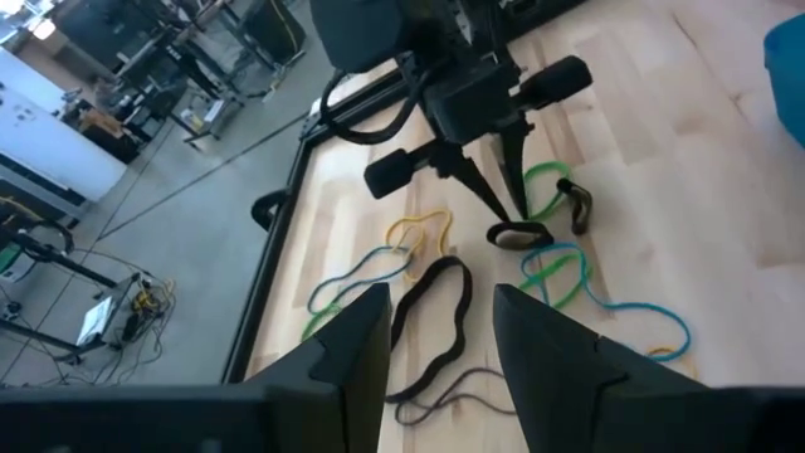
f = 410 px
* **in-plane offset from the gripper axis to the blue bin seen at x=784, y=43:** right: 24 cm, then up: 8 cm
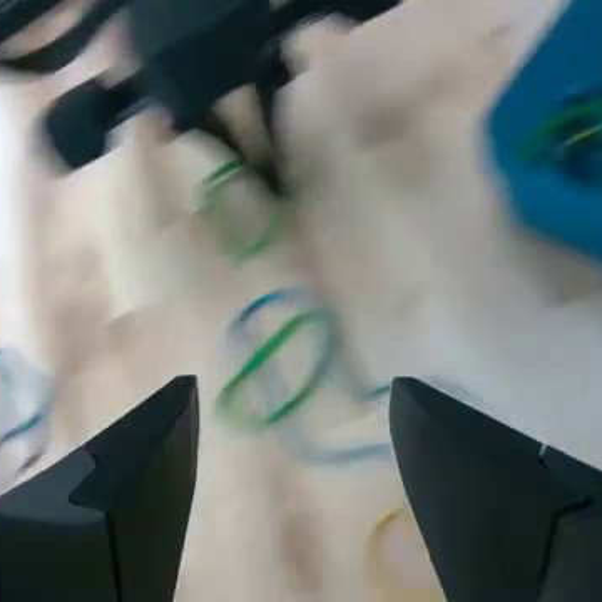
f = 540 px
* **in-plane offset from the gripper axis to the blue bin seen at x=597, y=56:** right: 15 cm, then up: 8 cm
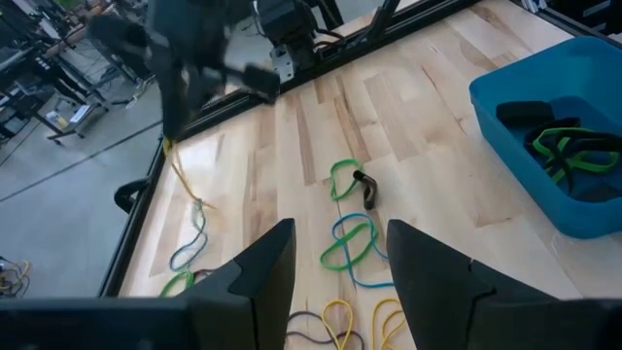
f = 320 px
* **in-plane offset from the gripper axis to the blue bin seen at x=569, y=77:** right: 27 cm, then up: 4 cm
